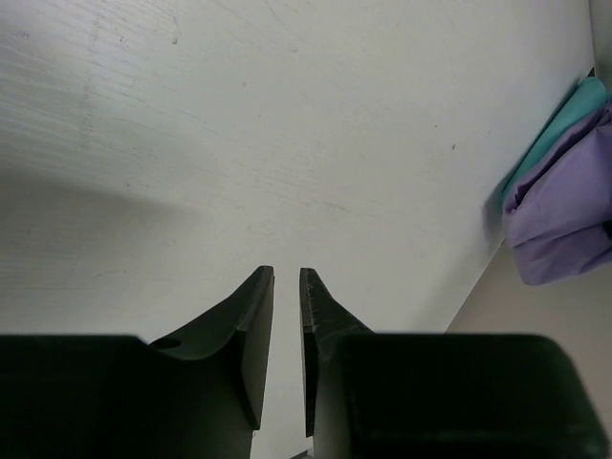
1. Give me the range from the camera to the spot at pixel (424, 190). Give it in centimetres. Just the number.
39.8
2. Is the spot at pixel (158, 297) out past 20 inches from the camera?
no
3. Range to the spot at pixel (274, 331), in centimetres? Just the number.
34.7
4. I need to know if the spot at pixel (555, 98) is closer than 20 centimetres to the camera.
no
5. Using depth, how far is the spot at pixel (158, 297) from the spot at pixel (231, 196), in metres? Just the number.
0.081
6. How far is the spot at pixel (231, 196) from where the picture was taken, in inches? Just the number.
9.4
